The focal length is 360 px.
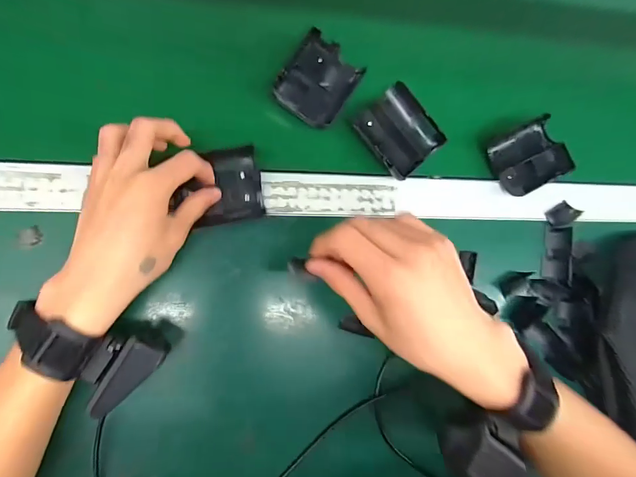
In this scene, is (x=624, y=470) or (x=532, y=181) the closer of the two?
(x=624, y=470)

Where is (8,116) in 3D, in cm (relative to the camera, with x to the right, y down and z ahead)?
(-28.9, -11.4, 30.6)

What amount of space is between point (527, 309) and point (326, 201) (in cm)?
23.5

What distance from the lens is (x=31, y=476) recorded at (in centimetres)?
23.9

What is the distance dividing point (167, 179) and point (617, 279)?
1.429 ft

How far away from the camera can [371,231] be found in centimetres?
24.9

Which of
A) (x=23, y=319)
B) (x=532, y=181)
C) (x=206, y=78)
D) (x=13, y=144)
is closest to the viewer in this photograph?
(x=23, y=319)

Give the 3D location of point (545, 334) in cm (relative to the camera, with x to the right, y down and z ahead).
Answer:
(22.8, 9.8, 39.4)

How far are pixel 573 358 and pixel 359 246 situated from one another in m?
0.32

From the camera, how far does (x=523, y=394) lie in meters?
0.26

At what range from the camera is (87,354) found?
235mm

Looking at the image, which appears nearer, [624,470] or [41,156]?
[624,470]

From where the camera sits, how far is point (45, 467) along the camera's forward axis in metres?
0.25

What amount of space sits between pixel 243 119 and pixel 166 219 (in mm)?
303

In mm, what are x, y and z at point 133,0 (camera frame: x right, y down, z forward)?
(-216, -277, 397)

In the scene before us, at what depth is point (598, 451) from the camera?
11.39 inches

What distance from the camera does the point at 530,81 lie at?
1.02 metres

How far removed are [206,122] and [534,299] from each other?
0.45 m

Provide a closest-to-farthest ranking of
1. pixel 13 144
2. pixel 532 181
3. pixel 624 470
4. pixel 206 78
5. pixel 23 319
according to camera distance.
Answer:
1. pixel 23 319
2. pixel 624 470
3. pixel 13 144
4. pixel 532 181
5. pixel 206 78

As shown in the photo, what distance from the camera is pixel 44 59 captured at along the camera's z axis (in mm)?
331

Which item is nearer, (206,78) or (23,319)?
(23,319)

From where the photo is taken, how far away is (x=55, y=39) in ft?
1.11
